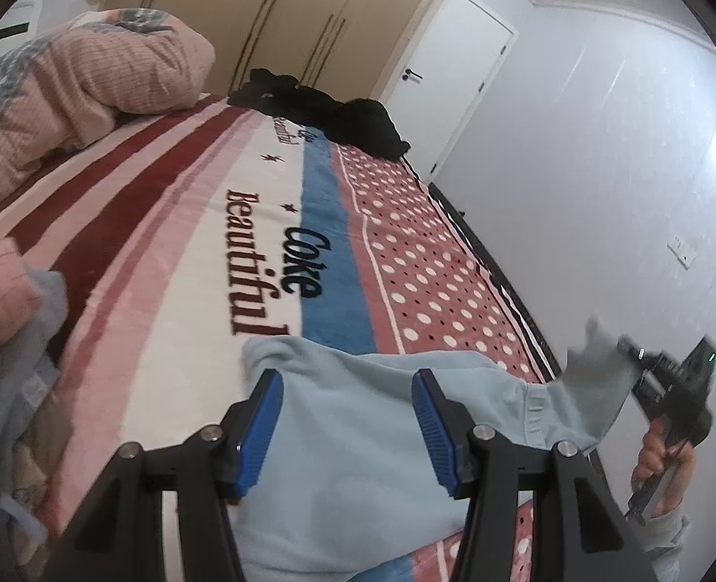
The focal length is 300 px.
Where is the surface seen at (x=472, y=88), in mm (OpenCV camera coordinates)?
(1077, -1885, 2159)

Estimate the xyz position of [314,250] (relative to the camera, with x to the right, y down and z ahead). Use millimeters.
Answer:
(-58, -54, 394)

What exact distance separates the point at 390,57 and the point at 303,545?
7.177 ft

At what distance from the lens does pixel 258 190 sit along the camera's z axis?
0.455 metres

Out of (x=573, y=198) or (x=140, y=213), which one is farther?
(x=573, y=198)

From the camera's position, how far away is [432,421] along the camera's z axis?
0.291ft

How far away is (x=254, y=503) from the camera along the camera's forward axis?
0.149m

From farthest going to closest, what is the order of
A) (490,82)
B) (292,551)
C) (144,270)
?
(490,82), (144,270), (292,551)

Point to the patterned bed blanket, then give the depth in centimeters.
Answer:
(195,262), 29.1 centimeters

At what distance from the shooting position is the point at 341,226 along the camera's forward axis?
1.536 feet

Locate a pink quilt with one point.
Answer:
[83, 92]

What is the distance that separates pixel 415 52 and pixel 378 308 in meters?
2.583

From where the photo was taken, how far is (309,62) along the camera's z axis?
1444mm

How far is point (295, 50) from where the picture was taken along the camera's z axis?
136.5 cm

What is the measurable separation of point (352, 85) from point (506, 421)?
2016 mm

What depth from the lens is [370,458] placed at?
20.7 cm

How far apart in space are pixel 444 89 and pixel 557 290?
1967 millimetres

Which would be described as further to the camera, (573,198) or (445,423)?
(573,198)

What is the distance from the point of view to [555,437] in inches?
10.01
